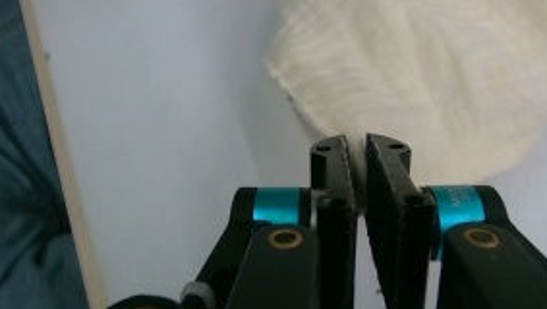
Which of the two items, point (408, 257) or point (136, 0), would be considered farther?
point (136, 0)

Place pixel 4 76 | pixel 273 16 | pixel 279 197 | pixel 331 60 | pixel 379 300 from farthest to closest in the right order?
1. pixel 4 76
2. pixel 273 16
3. pixel 331 60
4. pixel 379 300
5. pixel 279 197

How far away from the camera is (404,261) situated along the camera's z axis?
0.075 meters

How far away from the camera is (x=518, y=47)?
6.57 inches

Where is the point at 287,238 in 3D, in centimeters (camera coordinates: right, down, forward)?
(0.2, 1.4, 7.0)

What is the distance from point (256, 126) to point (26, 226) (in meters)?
0.204

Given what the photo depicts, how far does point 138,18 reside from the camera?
0.213 m

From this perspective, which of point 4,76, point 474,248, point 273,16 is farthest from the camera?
point 4,76

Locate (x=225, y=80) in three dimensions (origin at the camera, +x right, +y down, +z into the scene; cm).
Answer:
(-2.1, -3.3, 18.9)

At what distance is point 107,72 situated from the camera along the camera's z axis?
0.650 ft

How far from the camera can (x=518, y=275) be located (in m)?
0.056

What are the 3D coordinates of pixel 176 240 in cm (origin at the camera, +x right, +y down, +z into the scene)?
(-3.4, 3.1, 15.6)

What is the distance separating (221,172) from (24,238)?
19.2cm

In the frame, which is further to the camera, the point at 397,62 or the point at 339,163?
the point at 397,62

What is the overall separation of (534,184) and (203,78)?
0.470ft

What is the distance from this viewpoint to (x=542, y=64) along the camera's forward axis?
164 millimetres

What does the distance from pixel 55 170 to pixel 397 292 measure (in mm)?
299

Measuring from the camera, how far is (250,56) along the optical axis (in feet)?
0.637

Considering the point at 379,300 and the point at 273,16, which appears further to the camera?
the point at 273,16

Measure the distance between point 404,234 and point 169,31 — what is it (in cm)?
16.8

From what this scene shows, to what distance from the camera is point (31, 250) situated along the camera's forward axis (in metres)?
0.278

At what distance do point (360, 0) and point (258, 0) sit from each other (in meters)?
0.062

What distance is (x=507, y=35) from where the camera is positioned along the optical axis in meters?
0.168
